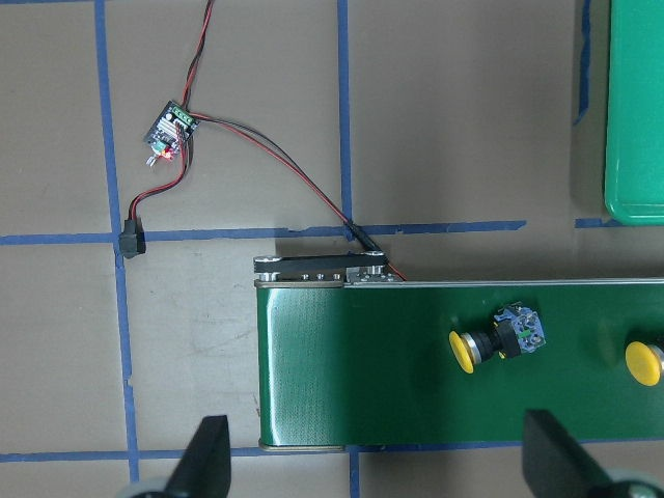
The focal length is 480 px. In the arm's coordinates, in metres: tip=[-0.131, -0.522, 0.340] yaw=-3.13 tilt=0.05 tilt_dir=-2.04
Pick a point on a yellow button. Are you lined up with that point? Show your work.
Yellow button: pixel (644, 362)
Spot straight below the gripper: (344, 293)
Error right in the image ≈ 0.267 m
Error up in the image ≈ -0.067 m
Image right, in the arm's axes = (cos(yaw), sin(yaw)) = (cos(-3.13), sin(-3.13)) = (-1.000, -0.012)
Image up, in the arm's axes = (-sin(yaw), cos(yaw)) = (0.012, -1.000)
Move = error right × image right + error up × image up = 0.267 × (-1.000, -0.012) + (-0.067) × (0.012, -1.000) = (-0.268, 0.064) m
Goal = tip + move = (-0.131, -0.522) + (-0.268, 0.064) = (-0.399, -0.458) m
Length of the move = √((-0.268)² + 0.064²) = 0.276 m
Lined up (within 0.02 m)? 0.276 ≥ 0.02, so no
